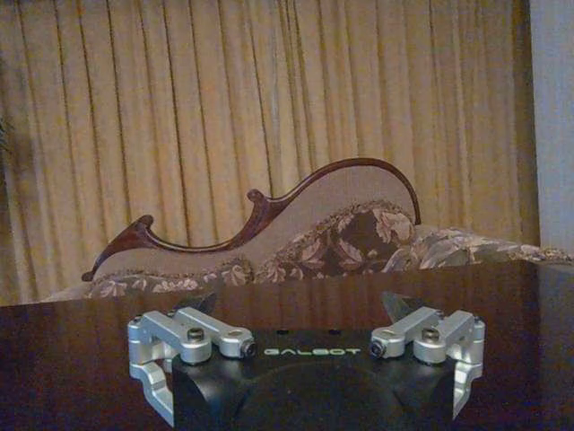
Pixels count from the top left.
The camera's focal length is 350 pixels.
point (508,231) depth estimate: 231.0 centimetres.
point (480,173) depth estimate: 228.0 centimetres.
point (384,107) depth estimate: 225.5 centimetres.
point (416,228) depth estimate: 151.4 centimetres.
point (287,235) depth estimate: 168.3 centimetres.
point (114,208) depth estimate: 226.8 centimetres.
